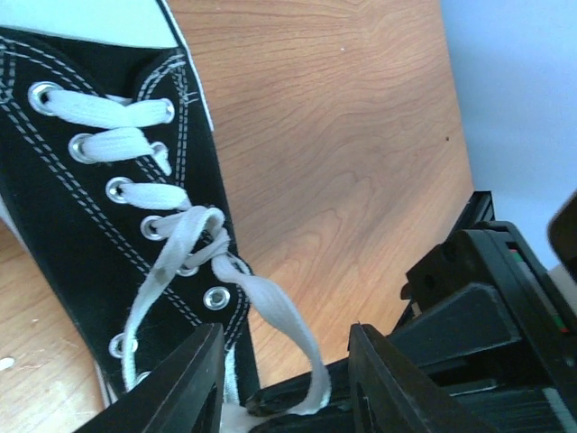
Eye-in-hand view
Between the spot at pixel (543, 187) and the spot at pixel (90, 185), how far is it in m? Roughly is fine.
~0.64m.
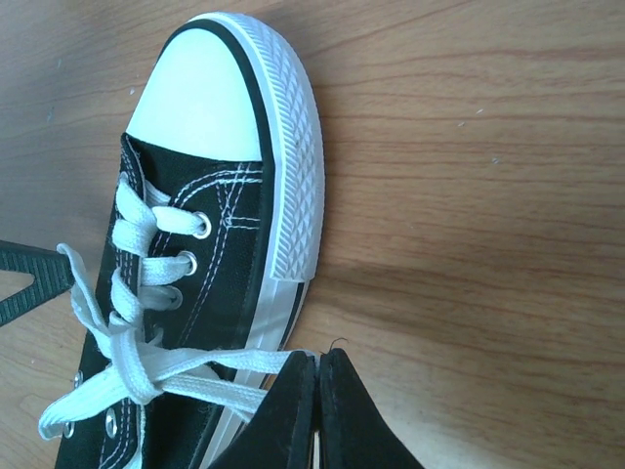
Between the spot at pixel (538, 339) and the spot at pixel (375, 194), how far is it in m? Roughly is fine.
~0.07m.
